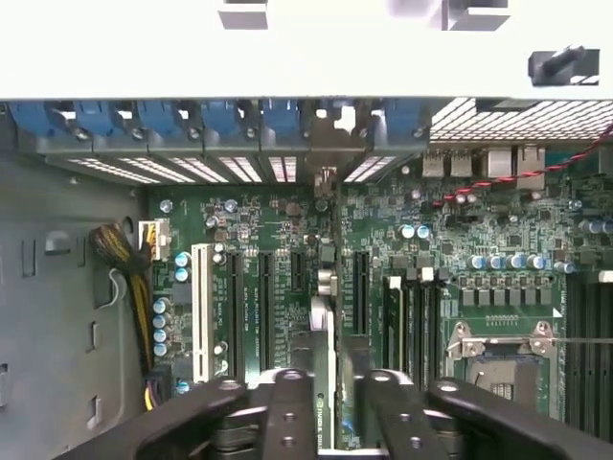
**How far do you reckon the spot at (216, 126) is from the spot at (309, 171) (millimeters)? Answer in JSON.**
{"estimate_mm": 69}

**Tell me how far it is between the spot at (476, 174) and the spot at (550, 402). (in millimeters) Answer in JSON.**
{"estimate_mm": 163}

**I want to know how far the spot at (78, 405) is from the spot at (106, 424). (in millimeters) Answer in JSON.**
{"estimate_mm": 33}

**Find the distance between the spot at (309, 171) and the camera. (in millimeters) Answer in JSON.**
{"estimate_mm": 188}

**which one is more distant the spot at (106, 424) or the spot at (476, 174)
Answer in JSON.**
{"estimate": "spot at (476, 174)"}

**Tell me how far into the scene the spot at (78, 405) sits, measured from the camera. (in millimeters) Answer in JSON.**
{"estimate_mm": 174}

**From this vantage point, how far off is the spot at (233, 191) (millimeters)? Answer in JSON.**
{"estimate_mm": 245}

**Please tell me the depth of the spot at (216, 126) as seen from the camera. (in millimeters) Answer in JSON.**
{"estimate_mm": 128}

